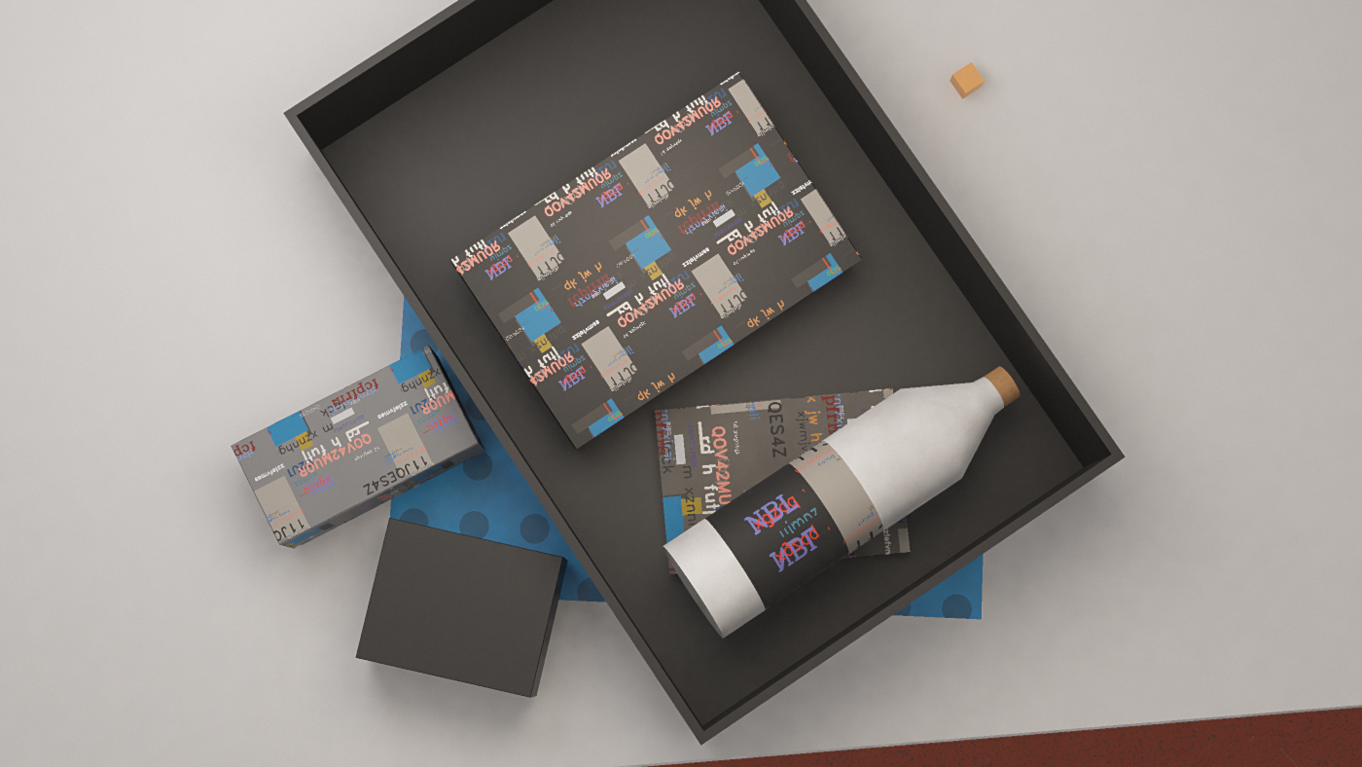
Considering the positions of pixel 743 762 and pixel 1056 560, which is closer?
pixel 1056 560

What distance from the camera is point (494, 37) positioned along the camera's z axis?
1.79 meters

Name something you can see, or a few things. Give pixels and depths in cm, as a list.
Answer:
- box (358, 448): 168.6 cm

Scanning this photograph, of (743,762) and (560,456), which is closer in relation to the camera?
(560,456)

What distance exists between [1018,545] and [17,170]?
90.8 centimetres

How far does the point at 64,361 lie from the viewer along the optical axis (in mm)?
1765

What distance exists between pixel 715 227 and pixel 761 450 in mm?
190

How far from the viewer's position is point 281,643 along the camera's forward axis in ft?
5.69

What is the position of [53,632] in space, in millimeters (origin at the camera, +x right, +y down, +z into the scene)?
(-522, 207, 1737)

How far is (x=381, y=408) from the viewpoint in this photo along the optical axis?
66.54 inches

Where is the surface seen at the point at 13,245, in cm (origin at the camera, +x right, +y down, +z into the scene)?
(-56.9, -11.7, 177.8)

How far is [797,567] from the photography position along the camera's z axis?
1.65 m

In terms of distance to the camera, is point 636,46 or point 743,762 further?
point 743,762

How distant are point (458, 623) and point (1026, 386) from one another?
1.685 ft

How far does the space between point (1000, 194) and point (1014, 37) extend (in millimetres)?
138

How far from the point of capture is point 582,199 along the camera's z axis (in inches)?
66.98

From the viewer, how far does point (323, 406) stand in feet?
5.55

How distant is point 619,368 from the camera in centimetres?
170.1
